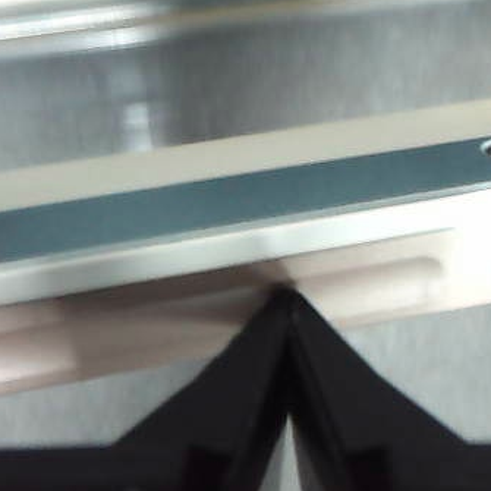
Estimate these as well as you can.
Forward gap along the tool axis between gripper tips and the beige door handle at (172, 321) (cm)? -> 1.3
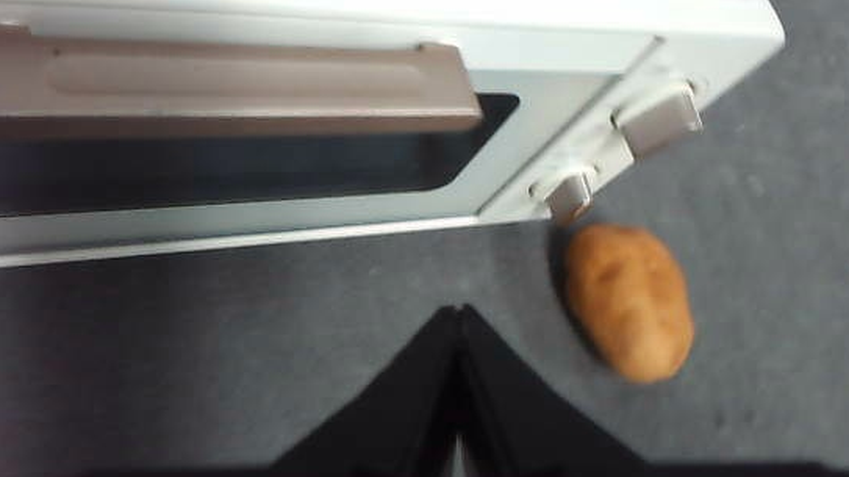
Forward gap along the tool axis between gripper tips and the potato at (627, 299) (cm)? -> 24.4
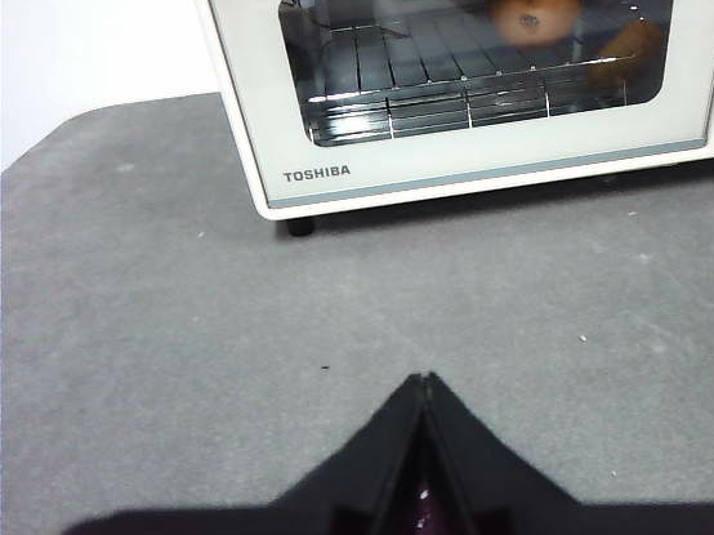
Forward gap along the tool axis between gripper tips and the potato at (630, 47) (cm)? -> 27.2
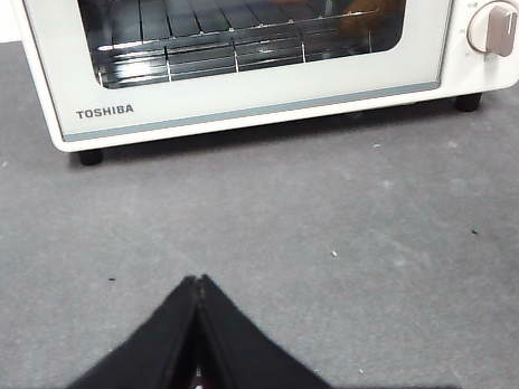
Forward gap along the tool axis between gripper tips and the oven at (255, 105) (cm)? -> 28.3
